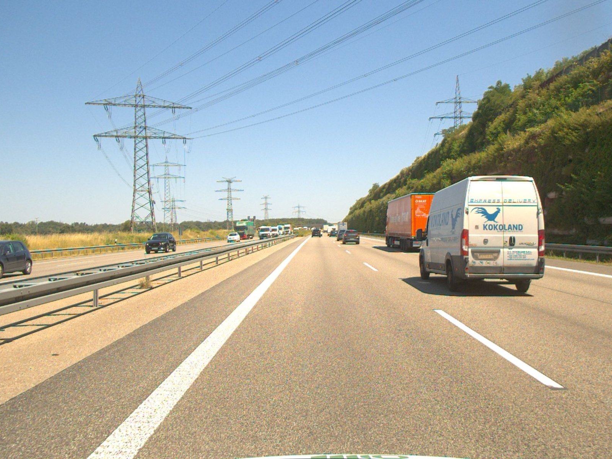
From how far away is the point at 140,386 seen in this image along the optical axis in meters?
6.15

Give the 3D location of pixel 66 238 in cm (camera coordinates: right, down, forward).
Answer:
(-2602, 88, 6804)

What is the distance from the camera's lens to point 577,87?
5442 cm

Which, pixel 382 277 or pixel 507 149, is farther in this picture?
pixel 507 149

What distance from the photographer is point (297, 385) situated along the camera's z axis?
6165mm

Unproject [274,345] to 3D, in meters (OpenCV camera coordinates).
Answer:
(-0.42, 1.49, 8.37)

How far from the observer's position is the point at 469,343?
8.43 metres

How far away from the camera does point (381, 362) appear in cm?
733

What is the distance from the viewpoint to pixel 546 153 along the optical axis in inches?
1814

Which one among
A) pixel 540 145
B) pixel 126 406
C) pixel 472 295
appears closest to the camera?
pixel 126 406

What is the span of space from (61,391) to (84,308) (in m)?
7.10

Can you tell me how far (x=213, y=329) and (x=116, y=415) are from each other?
14.7 feet

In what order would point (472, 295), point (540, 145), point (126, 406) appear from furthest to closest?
point (540, 145) > point (472, 295) > point (126, 406)

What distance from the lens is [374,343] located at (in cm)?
846

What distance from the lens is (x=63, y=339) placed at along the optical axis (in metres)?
8.88

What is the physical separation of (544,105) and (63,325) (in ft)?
195

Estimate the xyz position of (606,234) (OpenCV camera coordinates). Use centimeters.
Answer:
(1717, 29, 3472)

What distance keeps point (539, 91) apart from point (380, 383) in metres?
63.9

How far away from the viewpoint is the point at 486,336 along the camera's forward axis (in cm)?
896

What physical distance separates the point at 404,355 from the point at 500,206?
21.7ft

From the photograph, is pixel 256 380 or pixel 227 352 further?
pixel 227 352

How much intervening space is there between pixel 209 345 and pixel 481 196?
744 centimetres

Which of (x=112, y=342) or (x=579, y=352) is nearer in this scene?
(x=579, y=352)
